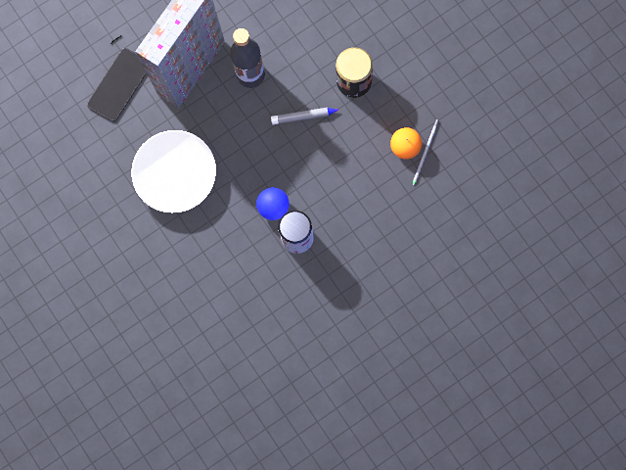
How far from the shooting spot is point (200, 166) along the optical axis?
242.8cm

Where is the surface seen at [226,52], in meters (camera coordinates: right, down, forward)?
(-0.183, -0.386, 2.481)

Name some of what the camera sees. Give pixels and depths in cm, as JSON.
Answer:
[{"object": "phone", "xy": [117, 85], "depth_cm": 246.5}, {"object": "bowl", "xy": [173, 171], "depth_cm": 243.2}]

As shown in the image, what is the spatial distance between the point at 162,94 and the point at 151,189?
0.198 m

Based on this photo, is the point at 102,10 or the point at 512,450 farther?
the point at 102,10

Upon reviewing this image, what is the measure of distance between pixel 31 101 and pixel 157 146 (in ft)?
0.964

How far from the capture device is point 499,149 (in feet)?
7.955

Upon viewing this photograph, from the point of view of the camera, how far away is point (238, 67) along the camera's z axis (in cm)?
234.5

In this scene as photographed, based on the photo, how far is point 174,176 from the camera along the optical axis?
2.430 metres

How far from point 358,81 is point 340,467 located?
768mm

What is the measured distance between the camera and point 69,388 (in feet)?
7.739

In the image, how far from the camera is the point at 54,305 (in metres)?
2.391

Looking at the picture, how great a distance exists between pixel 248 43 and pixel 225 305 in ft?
1.737

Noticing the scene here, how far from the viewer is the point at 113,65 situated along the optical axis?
8.116 feet

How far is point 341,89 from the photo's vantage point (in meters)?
2.428

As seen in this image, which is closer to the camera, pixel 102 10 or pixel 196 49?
pixel 196 49

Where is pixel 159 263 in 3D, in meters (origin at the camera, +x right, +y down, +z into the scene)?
(-0.314, 0.059, 2.401)
